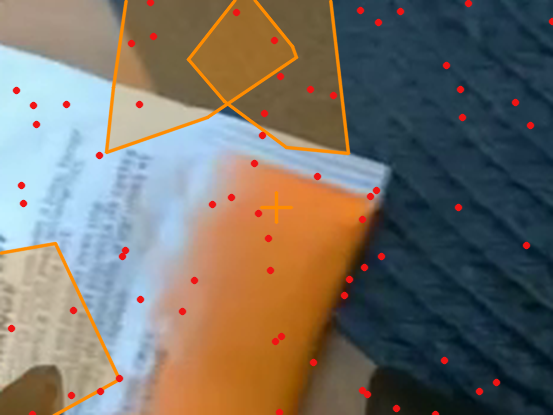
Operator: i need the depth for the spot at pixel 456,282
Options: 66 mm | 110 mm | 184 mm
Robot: 110 mm
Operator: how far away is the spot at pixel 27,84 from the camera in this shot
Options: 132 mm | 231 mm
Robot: 132 mm
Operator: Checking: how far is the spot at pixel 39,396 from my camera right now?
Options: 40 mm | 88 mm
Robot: 88 mm
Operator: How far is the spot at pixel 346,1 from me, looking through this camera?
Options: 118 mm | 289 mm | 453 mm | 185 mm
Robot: 118 mm
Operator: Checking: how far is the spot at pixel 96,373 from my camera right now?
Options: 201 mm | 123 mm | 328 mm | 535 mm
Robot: 123 mm
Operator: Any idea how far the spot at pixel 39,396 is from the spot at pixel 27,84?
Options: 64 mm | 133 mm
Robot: 64 mm
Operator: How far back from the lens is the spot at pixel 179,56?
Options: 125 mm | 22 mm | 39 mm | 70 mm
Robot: 125 mm
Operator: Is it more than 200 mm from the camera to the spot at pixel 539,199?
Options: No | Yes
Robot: No
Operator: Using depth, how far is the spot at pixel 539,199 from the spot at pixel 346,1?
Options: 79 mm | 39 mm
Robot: 39 mm
